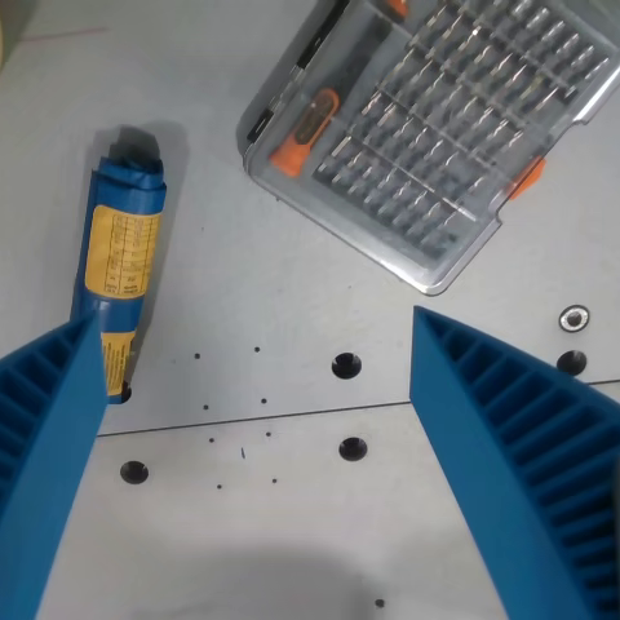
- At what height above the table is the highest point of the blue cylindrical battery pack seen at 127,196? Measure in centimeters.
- Its top is 3.1 cm up.
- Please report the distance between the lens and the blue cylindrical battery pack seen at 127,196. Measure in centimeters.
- It's about 39.2 cm away.
